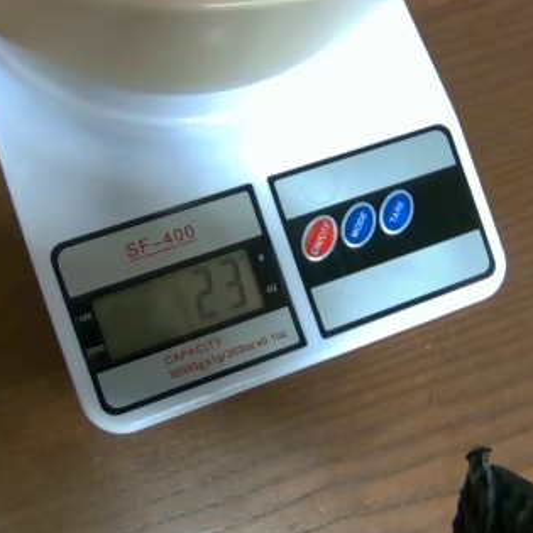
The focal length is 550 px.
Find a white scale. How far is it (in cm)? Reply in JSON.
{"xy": [256, 219], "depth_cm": 17.5}
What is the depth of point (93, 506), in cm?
17.6
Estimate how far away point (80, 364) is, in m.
0.166
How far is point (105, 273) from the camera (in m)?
0.168
